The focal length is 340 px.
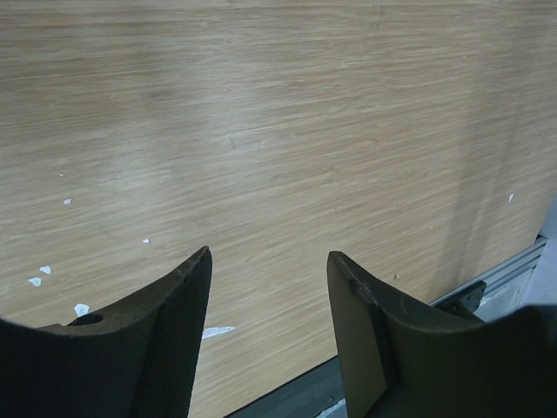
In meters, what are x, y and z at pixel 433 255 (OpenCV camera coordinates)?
(0.223, 0.064, 0.490)

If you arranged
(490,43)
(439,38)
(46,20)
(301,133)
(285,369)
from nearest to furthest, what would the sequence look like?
(46,20) → (301,133) → (439,38) → (490,43) → (285,369)

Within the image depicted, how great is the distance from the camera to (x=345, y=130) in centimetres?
30.7

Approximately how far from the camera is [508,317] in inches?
1.59

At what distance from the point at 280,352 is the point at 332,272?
305 mm

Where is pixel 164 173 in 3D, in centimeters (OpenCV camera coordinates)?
(-8.1, -2.6, 24.1)

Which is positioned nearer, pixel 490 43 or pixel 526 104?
pixel 490 43

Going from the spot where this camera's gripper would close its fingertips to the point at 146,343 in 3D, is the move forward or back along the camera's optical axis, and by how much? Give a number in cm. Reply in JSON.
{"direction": "back", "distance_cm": 7.9}

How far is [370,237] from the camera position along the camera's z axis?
0.394 meters

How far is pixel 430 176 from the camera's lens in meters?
0.402

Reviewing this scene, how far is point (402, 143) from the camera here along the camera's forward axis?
352mm

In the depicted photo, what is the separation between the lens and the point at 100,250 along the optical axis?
0.788ft

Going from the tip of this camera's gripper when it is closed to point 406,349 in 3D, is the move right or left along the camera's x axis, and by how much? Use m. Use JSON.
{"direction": "right", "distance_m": 0.026}

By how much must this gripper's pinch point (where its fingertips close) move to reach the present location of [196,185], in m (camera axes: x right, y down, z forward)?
(-0.059, -0.037, 0.107)

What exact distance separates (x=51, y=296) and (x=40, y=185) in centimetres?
8.3

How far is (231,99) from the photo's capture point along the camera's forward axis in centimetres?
24.2

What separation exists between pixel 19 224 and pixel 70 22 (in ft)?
0.400

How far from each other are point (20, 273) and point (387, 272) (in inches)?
15.16

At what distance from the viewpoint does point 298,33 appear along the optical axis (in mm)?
245

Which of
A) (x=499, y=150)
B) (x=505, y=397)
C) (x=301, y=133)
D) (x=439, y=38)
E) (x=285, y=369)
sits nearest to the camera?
(x=505, y=397)

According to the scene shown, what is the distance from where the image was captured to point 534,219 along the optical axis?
629mm

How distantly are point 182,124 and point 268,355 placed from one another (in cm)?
28.3

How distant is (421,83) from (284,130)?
15.7 centimetres

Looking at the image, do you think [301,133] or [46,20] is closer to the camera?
[46,20]

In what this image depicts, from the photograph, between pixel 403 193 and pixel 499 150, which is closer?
pixel 403 193

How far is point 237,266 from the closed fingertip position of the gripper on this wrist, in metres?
0.169

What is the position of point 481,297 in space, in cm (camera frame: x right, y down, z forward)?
(37.6, 16.0, 62.8)
